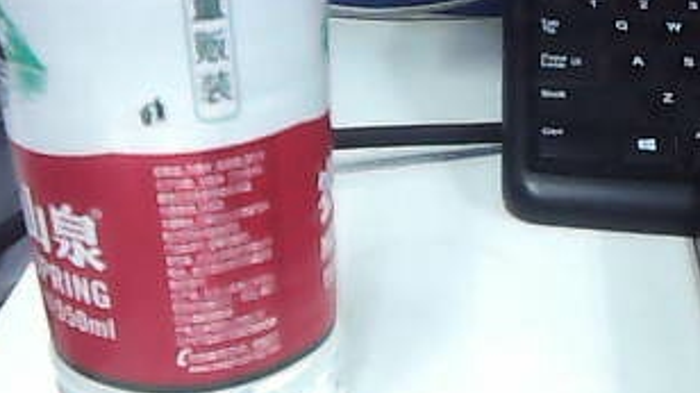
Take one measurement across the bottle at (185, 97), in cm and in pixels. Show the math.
Physical size ≈ 5.7 cm
Opposite edges: (6, 106), (326, 91)
Size in pixels = sqrt((326 - 6)^2 + (106 - 91)^2) = 320 px
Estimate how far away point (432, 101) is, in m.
0.434
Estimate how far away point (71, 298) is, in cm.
20.0
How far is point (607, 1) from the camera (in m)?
0.394
